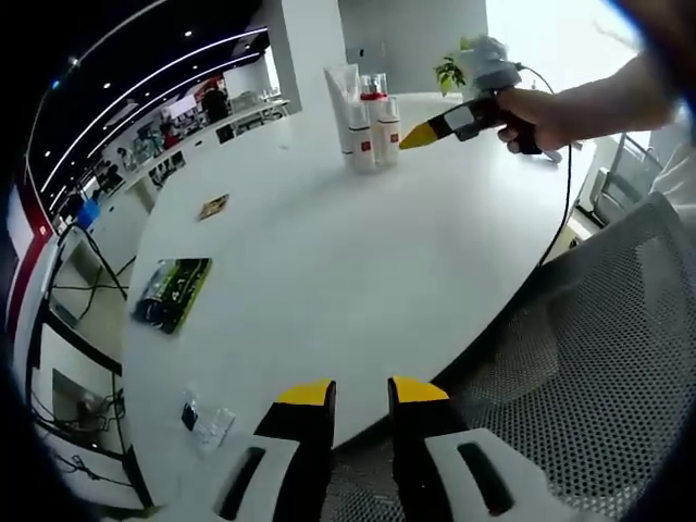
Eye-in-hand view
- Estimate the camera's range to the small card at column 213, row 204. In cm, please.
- approximately 36.3 centimeters
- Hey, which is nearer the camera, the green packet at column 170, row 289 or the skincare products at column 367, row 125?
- the green packet
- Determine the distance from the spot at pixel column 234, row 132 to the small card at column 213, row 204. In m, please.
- approximately 3.744 meters
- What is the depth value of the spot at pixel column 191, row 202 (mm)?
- approximately 400 millimeters
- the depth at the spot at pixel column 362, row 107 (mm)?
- approximately 272 millimeters
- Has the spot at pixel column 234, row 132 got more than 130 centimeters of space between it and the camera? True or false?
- true
